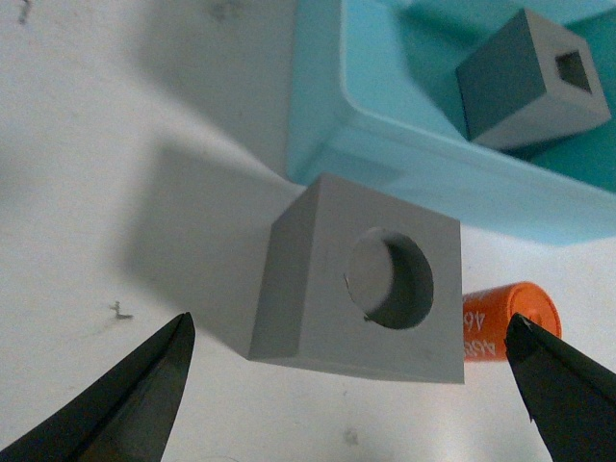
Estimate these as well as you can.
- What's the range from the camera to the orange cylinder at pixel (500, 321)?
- The depth is 8.7 inches.
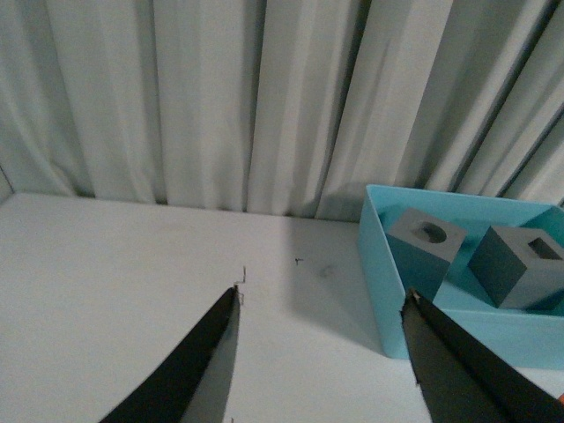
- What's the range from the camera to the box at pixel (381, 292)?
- The depth is 16.9 inches.
